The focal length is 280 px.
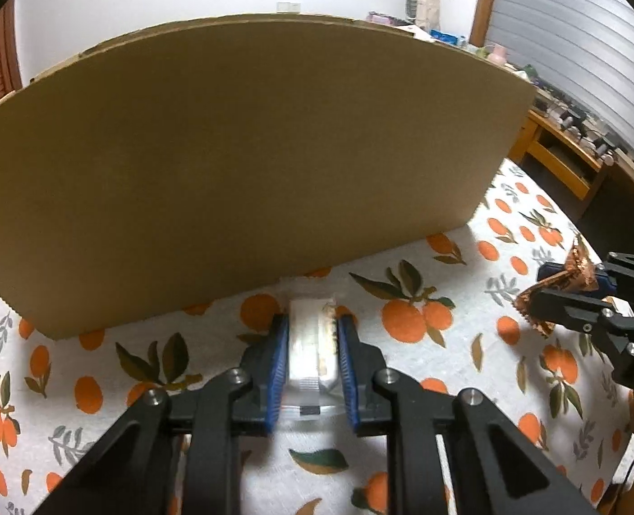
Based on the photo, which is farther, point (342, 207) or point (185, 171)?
point (342, 207)

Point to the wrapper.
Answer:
[580, 263]

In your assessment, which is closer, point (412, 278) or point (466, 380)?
point (466, 380)

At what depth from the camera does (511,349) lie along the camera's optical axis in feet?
0.434

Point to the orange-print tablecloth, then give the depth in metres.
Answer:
(408, 326), 0.140 metres

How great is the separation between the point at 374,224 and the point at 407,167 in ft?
0.122

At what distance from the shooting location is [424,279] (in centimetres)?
16.1

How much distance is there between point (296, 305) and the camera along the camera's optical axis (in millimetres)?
124

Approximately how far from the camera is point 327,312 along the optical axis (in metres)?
0.123

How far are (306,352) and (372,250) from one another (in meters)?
0.078

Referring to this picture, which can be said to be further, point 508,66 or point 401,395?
point 508,66

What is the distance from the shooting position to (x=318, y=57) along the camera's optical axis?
0.061m

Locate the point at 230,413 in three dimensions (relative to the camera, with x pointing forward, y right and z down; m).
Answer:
(0.065, -0.024, 0.043)

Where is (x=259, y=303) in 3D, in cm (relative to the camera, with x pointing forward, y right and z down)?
(14.0, -3.0, 2.4)

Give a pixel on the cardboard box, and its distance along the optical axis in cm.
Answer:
(237,168), 8.2 cm

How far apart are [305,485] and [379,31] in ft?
0.537

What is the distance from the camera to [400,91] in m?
0.080

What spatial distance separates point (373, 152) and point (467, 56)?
58mm

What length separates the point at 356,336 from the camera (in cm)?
10.3

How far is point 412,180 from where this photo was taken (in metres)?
0.125
